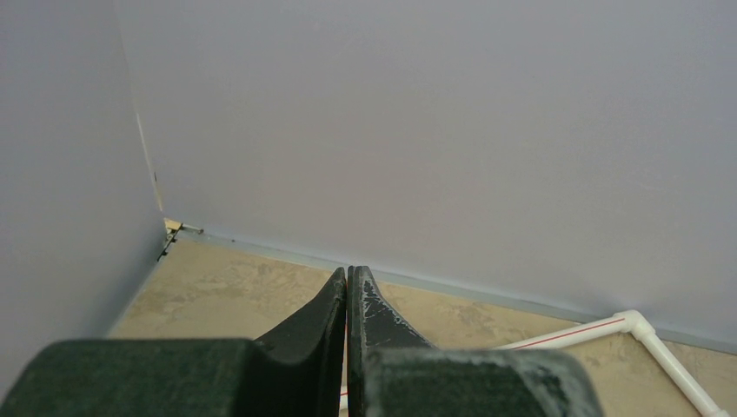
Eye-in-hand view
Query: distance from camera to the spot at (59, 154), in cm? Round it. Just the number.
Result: 38
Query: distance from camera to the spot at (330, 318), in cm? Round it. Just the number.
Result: 9
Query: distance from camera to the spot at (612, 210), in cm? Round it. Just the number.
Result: 50
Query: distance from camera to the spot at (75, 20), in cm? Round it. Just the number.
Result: 36
